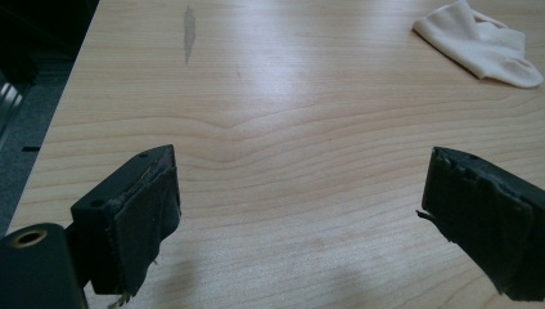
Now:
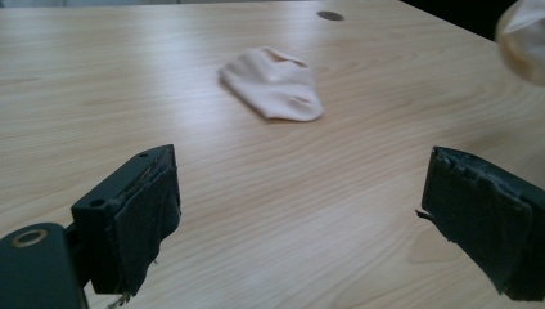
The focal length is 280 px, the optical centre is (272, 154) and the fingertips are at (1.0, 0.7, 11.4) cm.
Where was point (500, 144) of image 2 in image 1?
out of view
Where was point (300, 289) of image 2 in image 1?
out of view
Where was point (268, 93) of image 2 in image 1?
[478, 51]
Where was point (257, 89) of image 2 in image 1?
[465, 46]
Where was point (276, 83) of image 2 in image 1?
[486, 42]
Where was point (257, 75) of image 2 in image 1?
[467, 30]
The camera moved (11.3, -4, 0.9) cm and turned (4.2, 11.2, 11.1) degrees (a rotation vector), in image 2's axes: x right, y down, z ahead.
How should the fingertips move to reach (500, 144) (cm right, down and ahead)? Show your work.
Same point in image 1: out of view, so can't triangulate
Estimated depth ≈ 27.0 cm
Right of the camera ≈ 22.2 cm
Down from the camera ≈ -1.0 cm
From the fingertips = (right, down, depth) − fingertips = (22.2, -1.0, 27.0) − (1.0, 0.7, 11.4) = (21.2, -1.7, 15.6) cm
Between the fingers? no
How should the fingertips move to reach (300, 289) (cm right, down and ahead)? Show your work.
Same point in image 1: out of view, so can't triangulate
Estimated depth ≈ 14.8 cm
Right of the camera = (x − centre x) × depth ÷ focal length = (300 − 272) × 14.8 ÷ 280 = 1.5 cm
Down from the camera = (y − centre y) × depth ÷ focal length = (289 − 154) × 14.8 ÷ 280 = 7.1 cm
From the fingertips = (right, down, depth) − fingertips = (1.5, 7.1, 14.8) − (1.0, 0.7, 11.4) = (0.5, 6.4, 3.4) cm
Between the fingers? no
